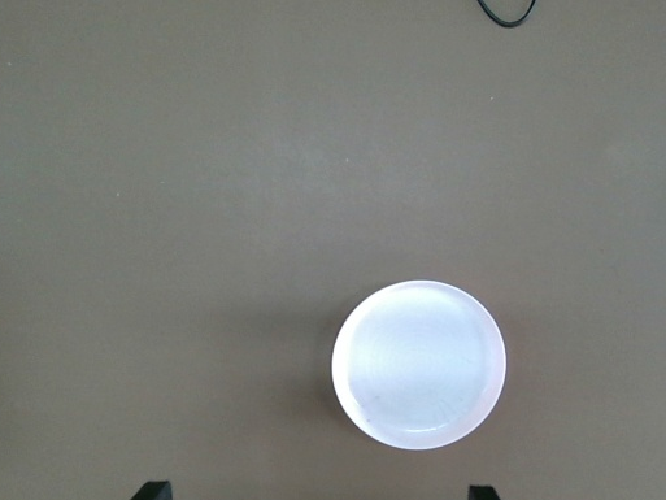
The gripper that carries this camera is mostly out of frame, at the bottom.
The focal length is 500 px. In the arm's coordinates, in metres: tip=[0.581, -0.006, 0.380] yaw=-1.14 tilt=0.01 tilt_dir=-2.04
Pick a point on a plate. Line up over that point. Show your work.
Plate: at (419, 360)
Going straight down, the gripper lands at: (342, 328)
Gap right in the image ≈ 0.084 m
Gap up in the image ≈ -0.038 m
Image right, in the arm's axes = (cos(yaw), sin(yaw)) = (cos(-1.14), sin(-1.14)) = (0.418, -0.909)
Image up, in the arm's axes = (-sin(yaw), cos(yaw)) = (0.909, 0.418)
Move = gap right × image right + gap up × image up = 0.084 × (0.418, -0.909) + (-0.038) × (0.909, 0.418) = (0.001, -0.092) m
New position = tip + move = (0.581, -0.006) + (0.001, -0.092) = (0.582, -0.098) m
Length of the move = √(0.001² + (-0.092)²) = 0.092 m
Already lined up (within 0.02 m)? 0.092 ≥ 0.02, so no
